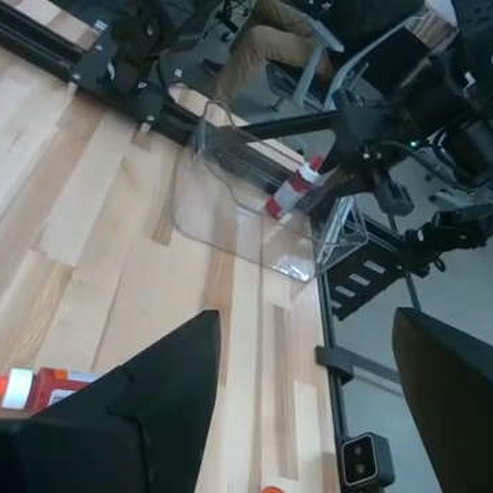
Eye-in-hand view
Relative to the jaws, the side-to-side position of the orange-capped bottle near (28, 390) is 0.186 m to the left.
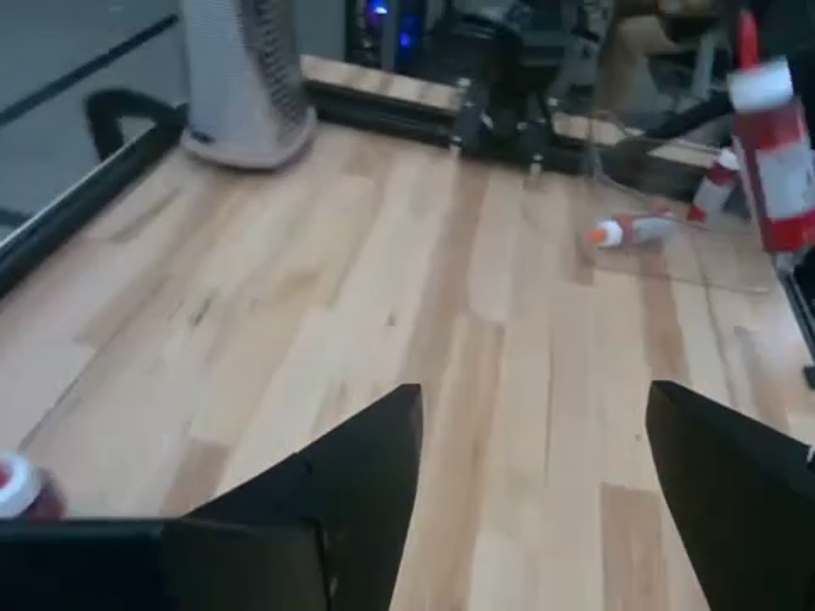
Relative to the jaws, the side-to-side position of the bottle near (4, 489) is 0.234 m to the left.
